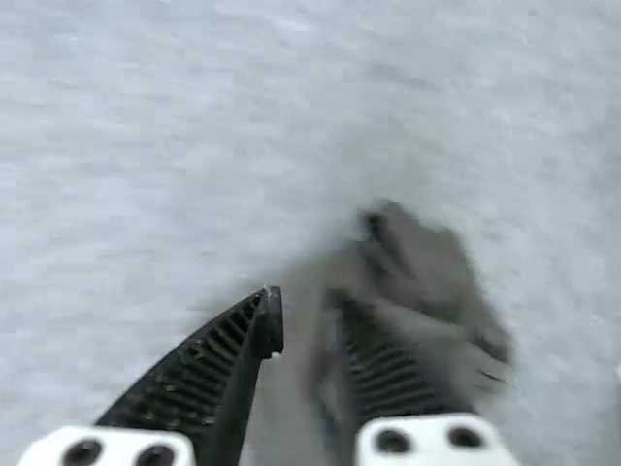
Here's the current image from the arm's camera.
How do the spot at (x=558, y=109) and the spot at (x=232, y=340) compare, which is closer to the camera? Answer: The spot at (x=232, y=340).
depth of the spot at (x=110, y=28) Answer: 26.7 cm.
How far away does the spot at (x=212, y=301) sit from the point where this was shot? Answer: 25.2 cm.
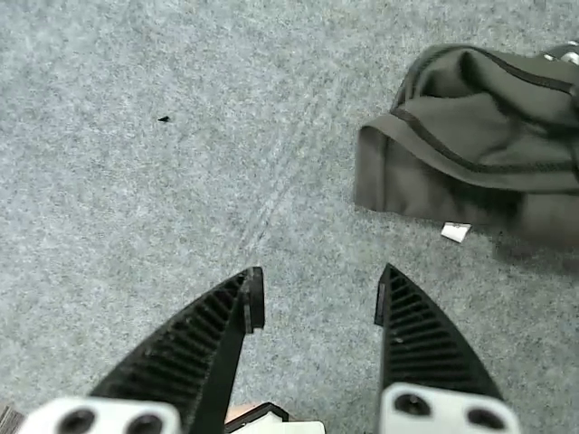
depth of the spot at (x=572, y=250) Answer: 25.3 cm.
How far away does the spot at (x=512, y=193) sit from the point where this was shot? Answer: 24.2 cm.
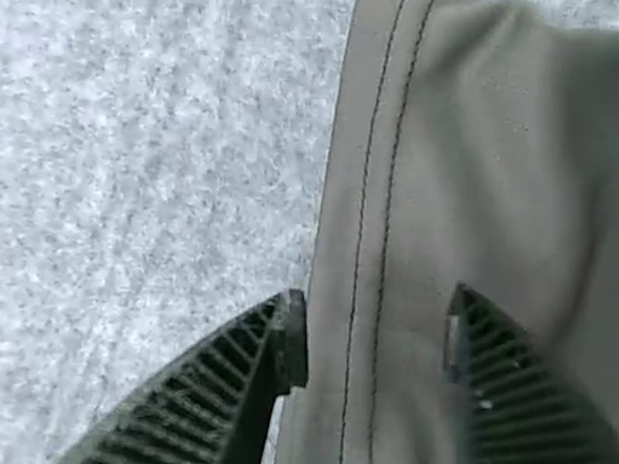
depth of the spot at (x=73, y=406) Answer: 16.5 cm.
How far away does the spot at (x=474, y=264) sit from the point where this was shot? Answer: 14.4 cm.
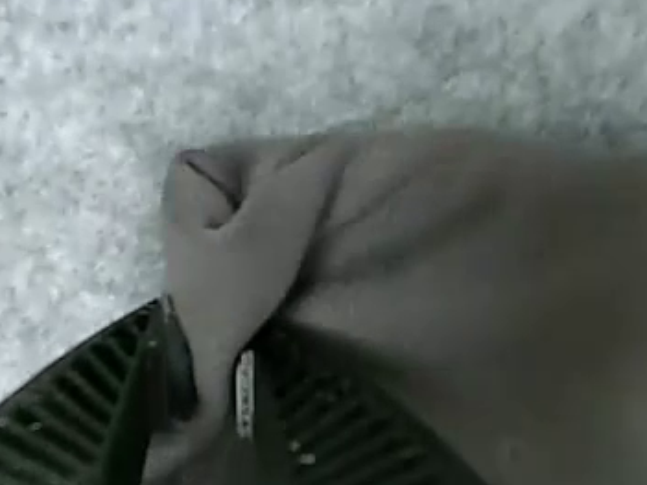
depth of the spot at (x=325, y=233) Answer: 11.9 cm.
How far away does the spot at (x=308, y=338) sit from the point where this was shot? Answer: 12.4 cm.
